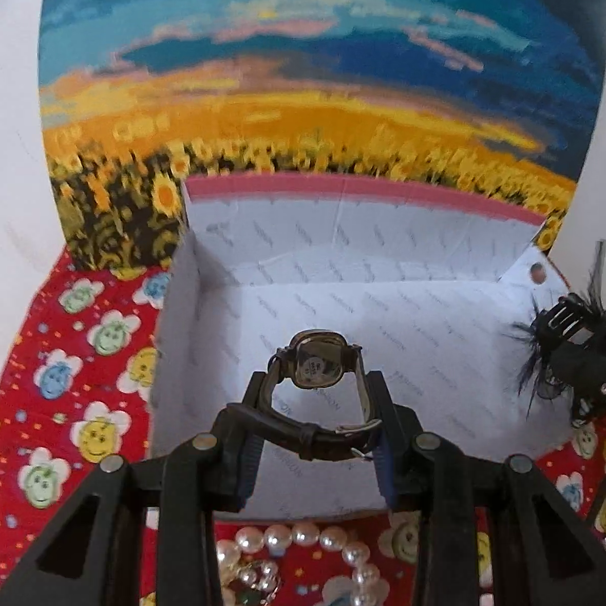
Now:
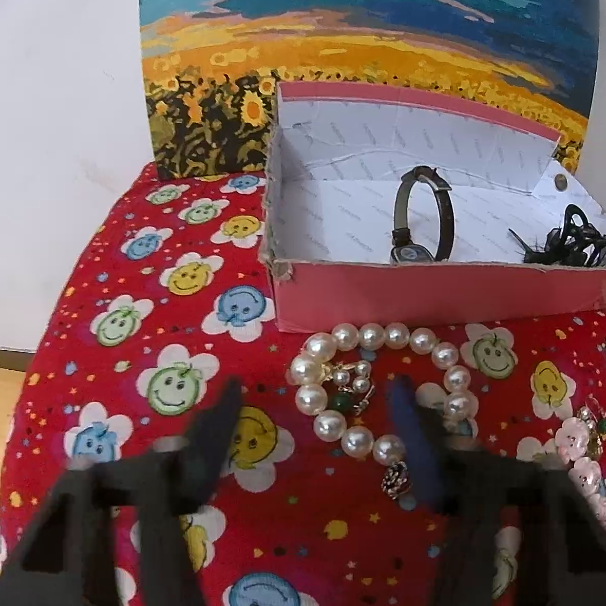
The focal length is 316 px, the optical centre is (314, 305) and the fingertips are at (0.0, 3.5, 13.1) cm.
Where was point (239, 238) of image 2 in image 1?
[145, 387]
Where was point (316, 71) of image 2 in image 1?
[240, 145]
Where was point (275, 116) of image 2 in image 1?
[185, 217]
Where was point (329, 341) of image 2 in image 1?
[232, 550]
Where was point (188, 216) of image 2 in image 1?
[97, 341]
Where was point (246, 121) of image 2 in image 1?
[158, 209]
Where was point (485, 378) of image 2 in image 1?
[401, 565]
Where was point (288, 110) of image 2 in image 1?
[199, 212]
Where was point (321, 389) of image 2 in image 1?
[227, 592]
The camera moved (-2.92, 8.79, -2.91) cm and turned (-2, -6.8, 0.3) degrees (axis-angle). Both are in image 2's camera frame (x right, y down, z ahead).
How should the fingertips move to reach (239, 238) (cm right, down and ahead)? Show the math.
Match in image 1: (145, 387)
Lens distortion: too large to triangulate
Estimated depth ≈ 20.6 cm
Right of the camera ≈ -5.1 cm
Down from the camera ≈ -4.5 cm
Offset = (right, down, depth) - fingertips = (-5.1, -4.5, 20.6) - (0.0, 3.5, 13.1) = (-5.1, -8.0, 7.5) cm
Would the fingertips close on that exact spot? no
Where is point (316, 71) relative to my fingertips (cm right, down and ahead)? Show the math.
Match in image 1: (240, 145)
Lens distortion: too large to triangulate
Estimated depth ≈ 21.8 cm
Right of the camera ≈ 0.1 cm
Down from the camera ≈ -20.2 cm
Offset = (right, down, depth) - fingertips = (0.1, -20.2, 21.8) - (0.0, 3.5, 13.1) = (0.1, -23.7, 8.7) cm
Would the fingertips close on that exact spot? no
